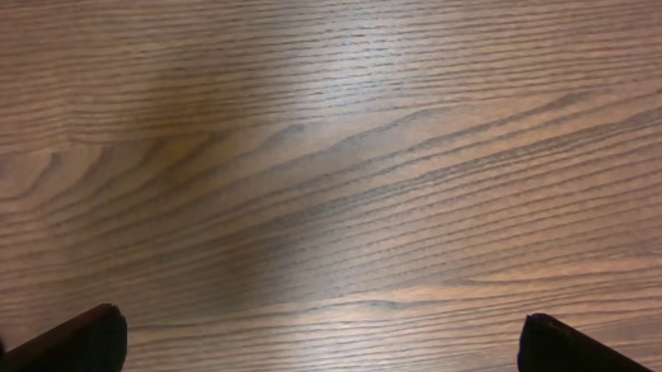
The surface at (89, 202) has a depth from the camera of 252mm.
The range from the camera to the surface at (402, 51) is 252mm.
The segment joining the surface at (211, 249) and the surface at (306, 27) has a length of 151mm.
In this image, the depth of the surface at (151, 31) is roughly 236mm.
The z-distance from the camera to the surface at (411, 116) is 261mm.
